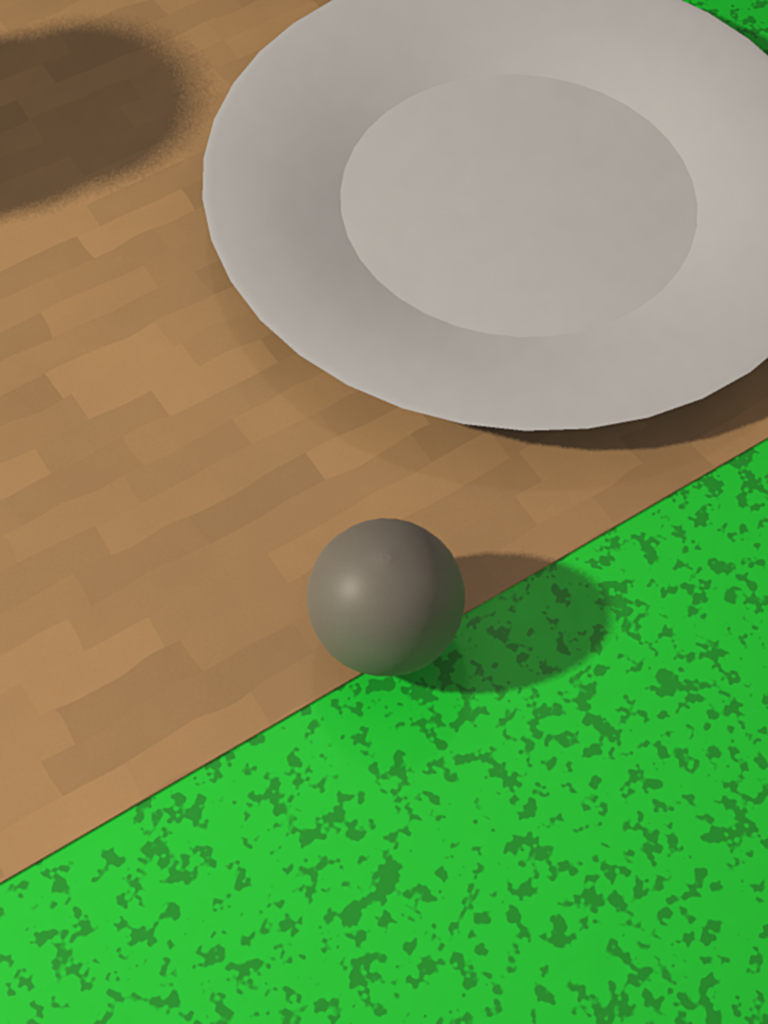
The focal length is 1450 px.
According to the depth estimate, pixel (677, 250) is 48 centimeters from the camera.
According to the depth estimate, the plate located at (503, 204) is 49 centimeters from the camera.
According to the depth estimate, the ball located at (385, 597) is 37 centimeters from the camera.
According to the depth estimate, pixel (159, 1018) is 35 centimeters from the camera.
